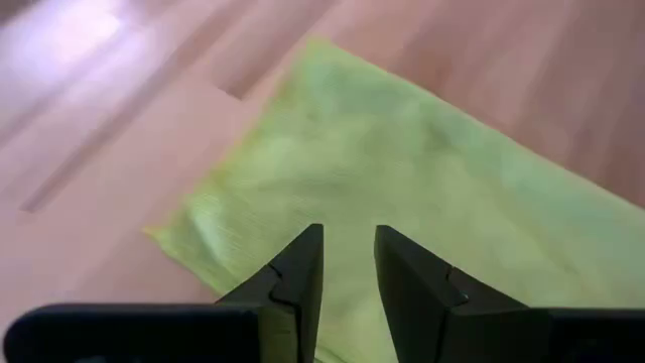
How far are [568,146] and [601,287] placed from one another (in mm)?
76

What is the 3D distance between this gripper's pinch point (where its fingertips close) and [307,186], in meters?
0.064

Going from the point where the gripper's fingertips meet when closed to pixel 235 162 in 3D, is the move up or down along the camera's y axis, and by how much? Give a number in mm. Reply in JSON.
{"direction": "up", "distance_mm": 30}

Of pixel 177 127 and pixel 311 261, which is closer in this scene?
pixel 311 261

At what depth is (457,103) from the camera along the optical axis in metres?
0.190

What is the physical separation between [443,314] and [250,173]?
12.8 cm

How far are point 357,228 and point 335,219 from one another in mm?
12

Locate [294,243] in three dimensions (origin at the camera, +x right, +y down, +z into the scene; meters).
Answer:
(-0.008, 0.016, 0.087)

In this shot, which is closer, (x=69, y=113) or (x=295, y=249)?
(x=295, y=249)

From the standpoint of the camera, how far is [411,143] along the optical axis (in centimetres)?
17.9

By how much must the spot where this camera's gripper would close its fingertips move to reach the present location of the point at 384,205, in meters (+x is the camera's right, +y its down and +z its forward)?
(0.020, -0.009, 0.056)

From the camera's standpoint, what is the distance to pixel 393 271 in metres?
0.086

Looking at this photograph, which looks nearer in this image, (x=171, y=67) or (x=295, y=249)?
(x=295, y=249)

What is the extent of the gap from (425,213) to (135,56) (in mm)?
190

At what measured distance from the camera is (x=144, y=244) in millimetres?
154

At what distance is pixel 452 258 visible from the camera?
15.7 centimetres

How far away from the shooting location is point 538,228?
6.47 inches

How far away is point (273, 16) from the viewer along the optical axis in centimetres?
20.8

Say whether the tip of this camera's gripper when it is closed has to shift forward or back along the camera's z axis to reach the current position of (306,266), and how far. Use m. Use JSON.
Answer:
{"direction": "back", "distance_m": 0.036}

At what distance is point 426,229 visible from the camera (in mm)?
162

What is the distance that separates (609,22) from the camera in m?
0.217

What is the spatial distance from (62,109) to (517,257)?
25.2cm

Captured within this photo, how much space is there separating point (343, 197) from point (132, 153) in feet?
0.370

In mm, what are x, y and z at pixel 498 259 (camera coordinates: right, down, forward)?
(84, 36, 158)

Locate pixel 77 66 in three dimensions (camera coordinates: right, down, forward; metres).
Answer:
(-0.146, -0.070, 0.189)
